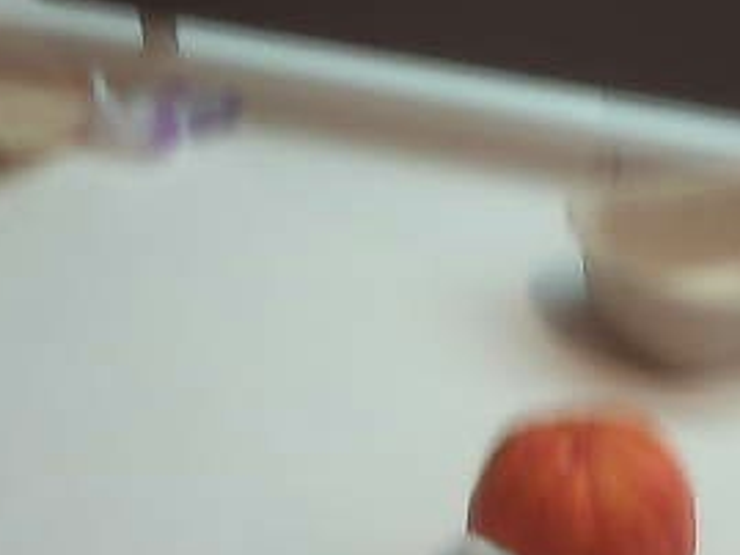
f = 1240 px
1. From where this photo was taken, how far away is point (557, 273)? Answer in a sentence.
The distance between the lens and point (557, 273) is 62.2 centimetres.
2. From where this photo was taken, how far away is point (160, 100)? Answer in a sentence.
The distance between the lens and point (160, 100) is 73.9 centimetres.
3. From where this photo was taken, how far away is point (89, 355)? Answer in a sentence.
The distance between the lens and point (89, 355) is 53.0 centimetres.
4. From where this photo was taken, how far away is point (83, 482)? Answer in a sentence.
The distance between the lens and point (83, 482) is 45.9 centimetres.
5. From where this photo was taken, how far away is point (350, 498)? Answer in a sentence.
The distance between the lens and point (350, 498) is 45.8 centimetres.
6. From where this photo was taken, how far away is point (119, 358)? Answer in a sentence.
The distance between the lens and point (119, 358) is 52.9 centimetres.
